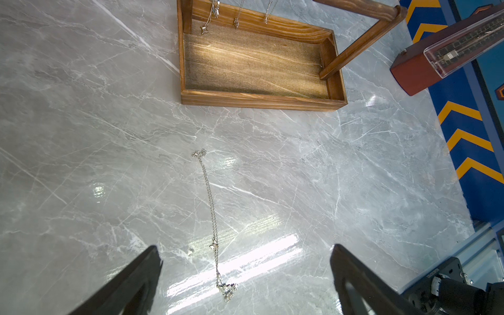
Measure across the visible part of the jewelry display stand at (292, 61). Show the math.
Actual size ≈ 15.8 cm
Edge pixels: (292, 20), (292, 109)
Apparent size = 109 − 20 = 89 px
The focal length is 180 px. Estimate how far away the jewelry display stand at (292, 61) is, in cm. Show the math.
Distance = focal length × actual size / apparent size = 180 × 15.8 / 89 = 32.0 cm
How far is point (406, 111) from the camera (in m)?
0.454
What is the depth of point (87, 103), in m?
0.230
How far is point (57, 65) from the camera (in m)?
0.227
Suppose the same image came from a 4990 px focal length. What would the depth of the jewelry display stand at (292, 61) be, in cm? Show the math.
Distance = focal length × actual size / apparent size = 4990 × 15.8 / 89 = 885.9 cm
